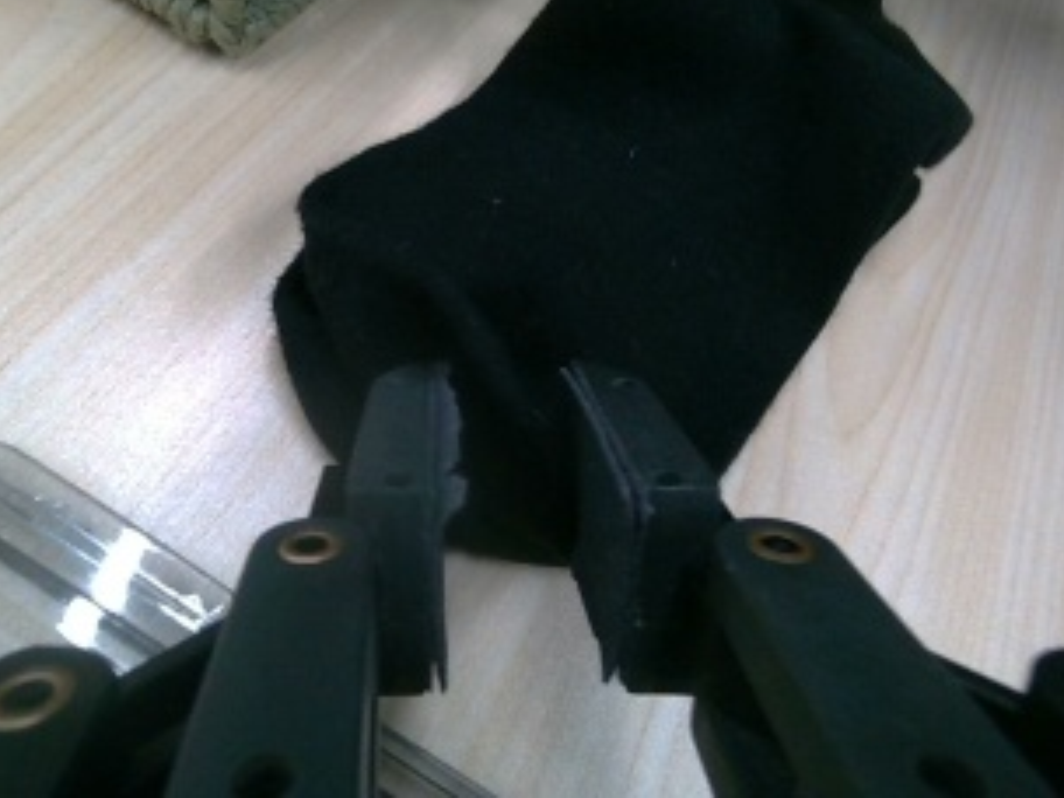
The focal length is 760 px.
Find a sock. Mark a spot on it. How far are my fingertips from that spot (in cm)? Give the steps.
Where the fingertips would meet: pixel (496, 428), depth: about 11.4 cm
Sock: pixel (628, 215), depth: about 13.3 cm
Ahead = object depth - fingertip depth = 13.3 - 11.4 = 1.9 cm
Right of the fingertips: about 2.5 cm
Down from the fingertips: about -3.6 cm
Straight-line distance = sqrt(ahead^2 + right^2 + down^2) = sqrt(1.9^2 + 2.5^2 + (-3.6)^2) = 4.8 cm
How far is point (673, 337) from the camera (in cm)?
12.1
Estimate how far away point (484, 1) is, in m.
0.17
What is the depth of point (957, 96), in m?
0.20
